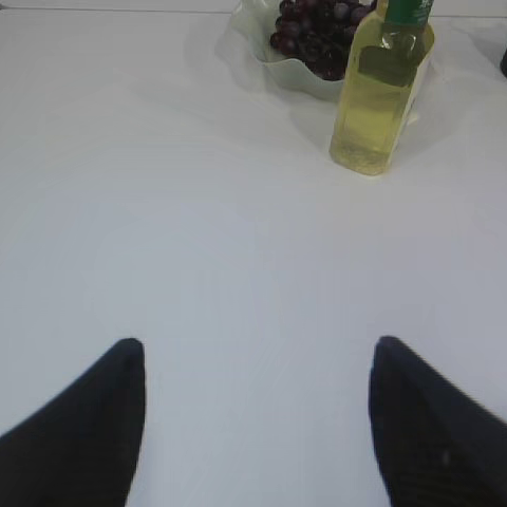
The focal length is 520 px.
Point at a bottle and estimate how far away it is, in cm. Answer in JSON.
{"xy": [390, 47], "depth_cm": 40.6}
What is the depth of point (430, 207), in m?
0.477
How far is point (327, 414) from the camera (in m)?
0.348
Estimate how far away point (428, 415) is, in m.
0.086
